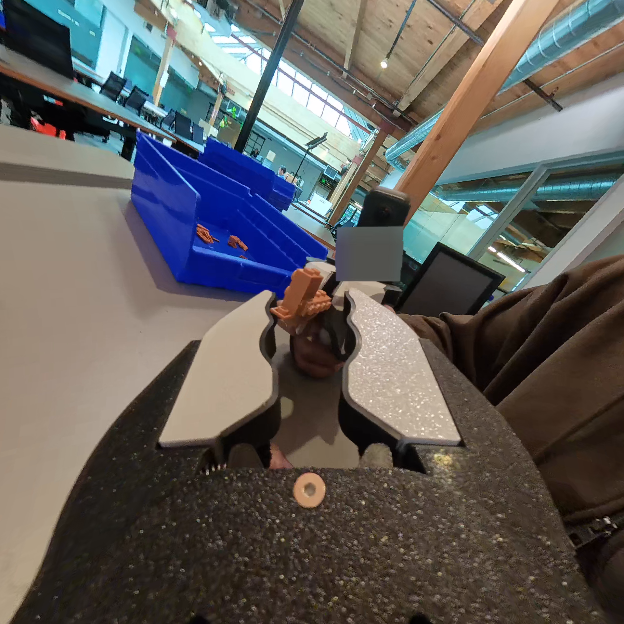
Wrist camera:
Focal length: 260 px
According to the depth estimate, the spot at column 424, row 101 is 454 centimeters from the camera.
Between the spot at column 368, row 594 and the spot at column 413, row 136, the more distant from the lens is the spot at column 413, row 136.
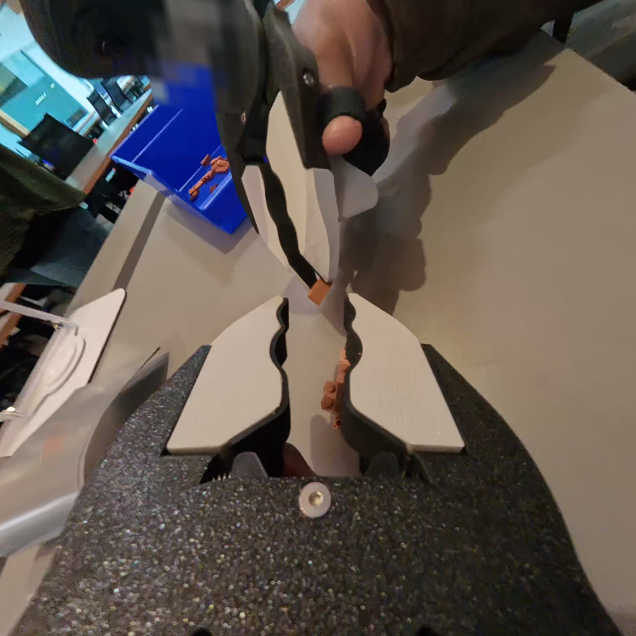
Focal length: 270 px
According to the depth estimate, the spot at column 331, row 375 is 18 centimeters from the camera.
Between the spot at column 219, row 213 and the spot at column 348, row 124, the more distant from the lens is the spot at column 219, row 213.
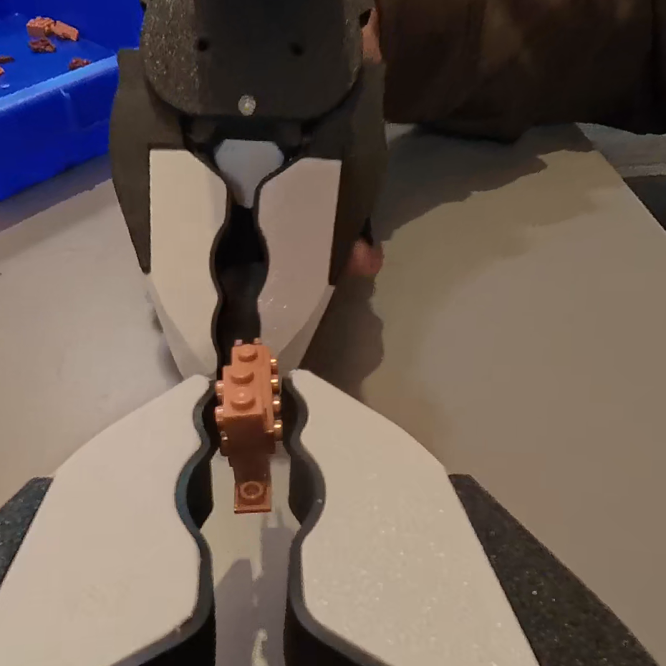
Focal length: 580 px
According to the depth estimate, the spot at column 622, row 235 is 33 centimeters from the camera.
